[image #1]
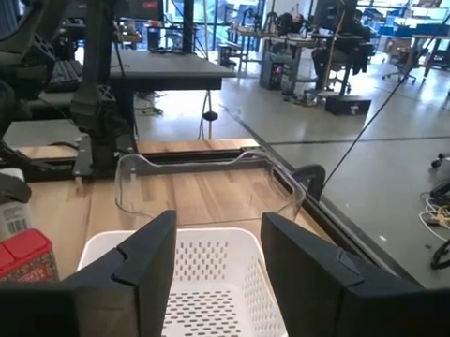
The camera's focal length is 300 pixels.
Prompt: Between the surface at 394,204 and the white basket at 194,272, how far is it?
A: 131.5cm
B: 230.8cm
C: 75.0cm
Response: B

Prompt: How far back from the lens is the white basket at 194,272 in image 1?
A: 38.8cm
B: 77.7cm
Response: A

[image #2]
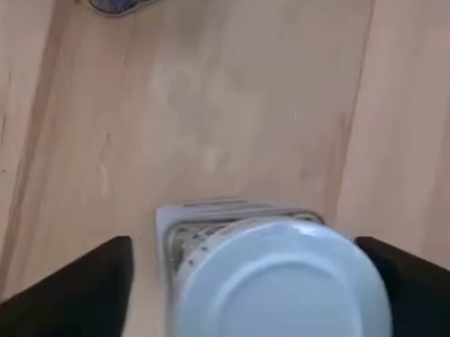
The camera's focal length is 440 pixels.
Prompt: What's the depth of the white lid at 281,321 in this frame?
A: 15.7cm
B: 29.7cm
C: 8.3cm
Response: C

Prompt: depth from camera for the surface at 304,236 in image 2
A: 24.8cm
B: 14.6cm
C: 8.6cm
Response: C

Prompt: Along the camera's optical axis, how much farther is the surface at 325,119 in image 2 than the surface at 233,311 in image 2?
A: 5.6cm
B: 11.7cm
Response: B

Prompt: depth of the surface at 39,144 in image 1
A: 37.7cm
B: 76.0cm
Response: B

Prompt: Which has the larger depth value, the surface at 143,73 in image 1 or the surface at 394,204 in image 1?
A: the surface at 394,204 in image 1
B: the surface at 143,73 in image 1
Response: A

